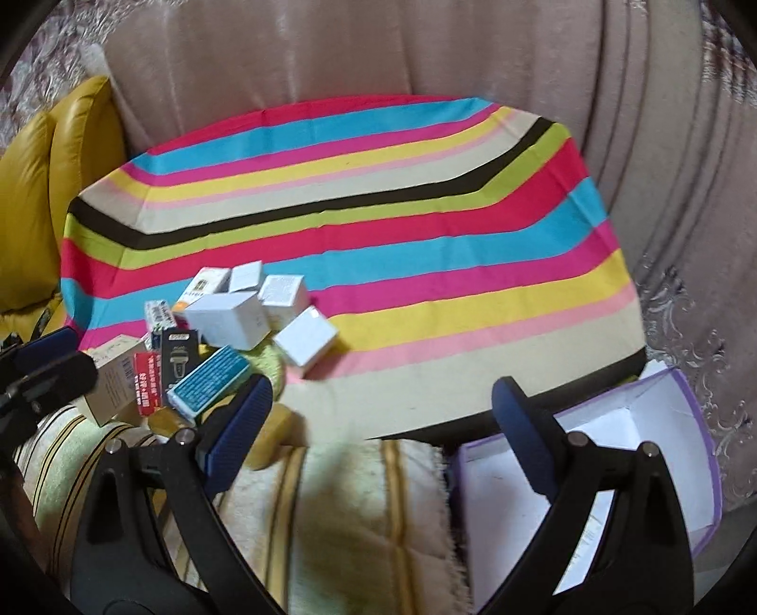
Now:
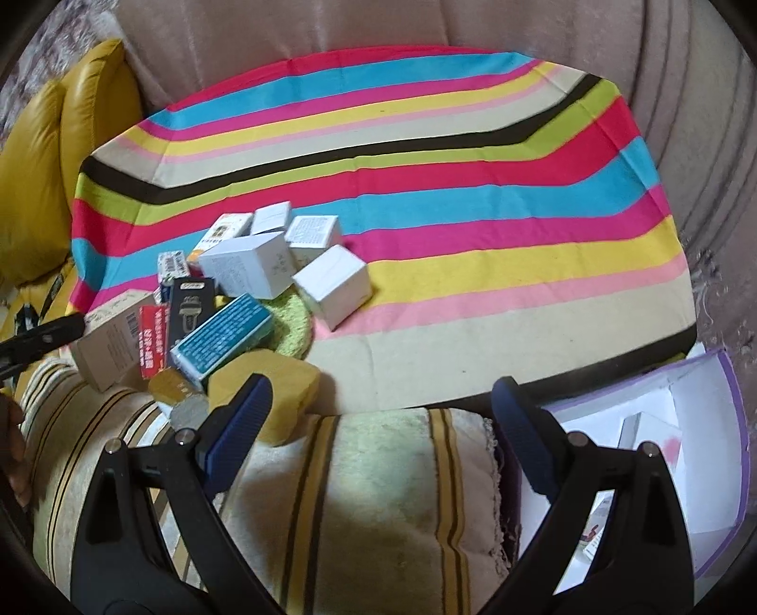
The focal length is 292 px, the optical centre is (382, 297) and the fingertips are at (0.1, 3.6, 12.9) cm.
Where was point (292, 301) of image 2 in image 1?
[266, 351]
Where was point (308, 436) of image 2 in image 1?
[283, 461]
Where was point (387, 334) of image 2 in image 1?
[347, 379]
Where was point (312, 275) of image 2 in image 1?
[284, 333]
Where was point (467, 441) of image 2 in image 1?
[415, 464]
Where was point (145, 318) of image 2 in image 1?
[140, 363]
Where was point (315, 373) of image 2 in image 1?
[287, 412]
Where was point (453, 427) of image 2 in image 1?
[402, 453]
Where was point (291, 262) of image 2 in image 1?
[265, 318]
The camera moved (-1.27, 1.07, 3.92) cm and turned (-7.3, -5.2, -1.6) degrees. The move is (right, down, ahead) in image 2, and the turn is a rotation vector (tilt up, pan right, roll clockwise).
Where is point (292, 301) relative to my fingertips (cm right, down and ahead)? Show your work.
In image 1: (266, 351)
Lens distortion: small
Without the rotation = (266, 351) rotated by (7.3, 5.2, 1.6) degrees = (296, 309)
Parallax in y = 309 - 301 = 8 px, too small to triangulate
Depth ~ 21.8 cm
Right of the camera ~ -6.9 cm
Down from the camera ~ 0.3 cm
Offset = (right, down, depth) - fingertips = (-6.9, 0.3, 21.8) - (0.1, 3.6, 12.9) = (-7.0, -3.3, 8.9) cm
Would closing now pinch that exact spot? no
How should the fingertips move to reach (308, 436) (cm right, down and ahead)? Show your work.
In image 1: (283, 461)
Lens distortion: too large to triangulate
Depth ~ 13.7 cm
Right of the camera ~ -3.8 cm
Down from the camera ~ 7.3 cm
Offset = (right, down, depth) - fingertips = (-3.8, 7.3, 13.7) - (0.1, 3.6, 12.9) = (-3.9, 3.7, 0.8) cm
Would closing now pinch that exact spot? no
